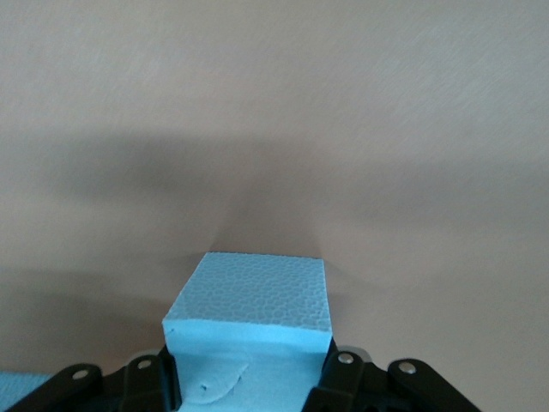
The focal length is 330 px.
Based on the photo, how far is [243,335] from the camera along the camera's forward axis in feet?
0.377

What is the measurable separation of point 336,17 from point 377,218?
91mm

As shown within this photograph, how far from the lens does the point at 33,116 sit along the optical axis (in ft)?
0.527

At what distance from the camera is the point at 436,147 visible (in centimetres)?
15.0

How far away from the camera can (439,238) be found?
0.161 metres

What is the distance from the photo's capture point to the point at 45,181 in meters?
0.169

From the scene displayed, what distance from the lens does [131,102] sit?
155 mm

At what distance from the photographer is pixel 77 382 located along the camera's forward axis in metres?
0.101

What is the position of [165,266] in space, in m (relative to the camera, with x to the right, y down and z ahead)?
(-0.059, 0.031, 0.175)

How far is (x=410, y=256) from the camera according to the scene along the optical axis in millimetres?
164

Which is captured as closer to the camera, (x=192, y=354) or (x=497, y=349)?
(x=192, y=354)

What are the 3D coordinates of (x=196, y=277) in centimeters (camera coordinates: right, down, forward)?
(-3.5, 3.0, 14.2)

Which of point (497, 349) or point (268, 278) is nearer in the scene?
point (268, 278)

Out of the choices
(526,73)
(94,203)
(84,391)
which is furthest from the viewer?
(94,203)

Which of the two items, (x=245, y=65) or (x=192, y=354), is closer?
(x=192, y=354)

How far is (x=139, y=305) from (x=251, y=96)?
0.127 metres

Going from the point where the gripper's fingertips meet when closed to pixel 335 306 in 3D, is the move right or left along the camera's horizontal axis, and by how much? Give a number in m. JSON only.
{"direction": "right", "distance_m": 0.042}

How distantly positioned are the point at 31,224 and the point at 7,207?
0.59 inches

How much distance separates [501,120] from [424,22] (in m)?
0.055

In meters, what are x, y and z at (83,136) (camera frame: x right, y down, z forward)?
(-0.095, -0.035, 0.161)

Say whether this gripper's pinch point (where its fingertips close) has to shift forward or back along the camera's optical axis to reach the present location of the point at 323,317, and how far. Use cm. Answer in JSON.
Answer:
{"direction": "back", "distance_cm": 4.3}

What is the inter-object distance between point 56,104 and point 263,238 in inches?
4.70

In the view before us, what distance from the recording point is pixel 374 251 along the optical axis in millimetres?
165

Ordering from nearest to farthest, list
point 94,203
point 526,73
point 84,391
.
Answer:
point 84,391
point 526,73
point 94,203

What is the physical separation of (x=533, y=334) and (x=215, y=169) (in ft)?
0.600

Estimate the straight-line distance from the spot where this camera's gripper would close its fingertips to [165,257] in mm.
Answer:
59

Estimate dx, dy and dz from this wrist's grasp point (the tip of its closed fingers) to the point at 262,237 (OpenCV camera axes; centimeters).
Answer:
(0.4, -4.5, 0.3)
